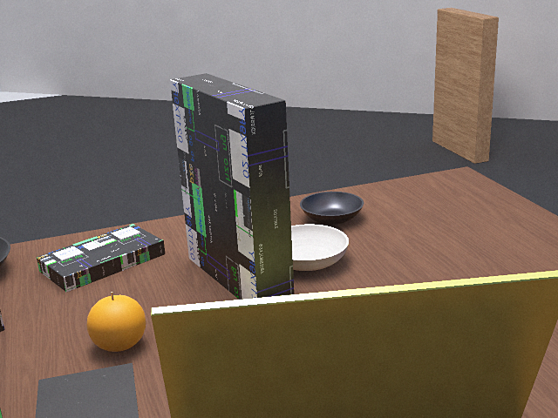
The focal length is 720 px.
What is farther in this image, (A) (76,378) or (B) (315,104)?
(B) (315,104)

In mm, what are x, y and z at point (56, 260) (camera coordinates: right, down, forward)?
(-315, 73, 1017)

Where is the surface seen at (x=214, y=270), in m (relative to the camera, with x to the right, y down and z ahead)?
(-0.089, 0.084, 0.986)

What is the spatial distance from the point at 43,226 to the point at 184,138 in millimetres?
2231

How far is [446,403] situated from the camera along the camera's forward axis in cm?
65.2

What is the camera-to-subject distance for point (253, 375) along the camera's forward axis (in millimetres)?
593

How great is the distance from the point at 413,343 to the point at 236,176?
345mm

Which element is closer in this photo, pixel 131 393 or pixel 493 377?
pixel 493 377

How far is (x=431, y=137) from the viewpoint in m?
3.897

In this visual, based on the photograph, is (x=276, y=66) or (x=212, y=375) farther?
(x=276, y=66)

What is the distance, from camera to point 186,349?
1.841 ft

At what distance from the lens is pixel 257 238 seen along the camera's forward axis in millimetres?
862

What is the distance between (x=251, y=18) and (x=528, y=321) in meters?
4.129

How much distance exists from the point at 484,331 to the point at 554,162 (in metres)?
3.095

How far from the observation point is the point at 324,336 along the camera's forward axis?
0.570 metres

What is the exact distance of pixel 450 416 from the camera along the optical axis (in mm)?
667

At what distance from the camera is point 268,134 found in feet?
2.706
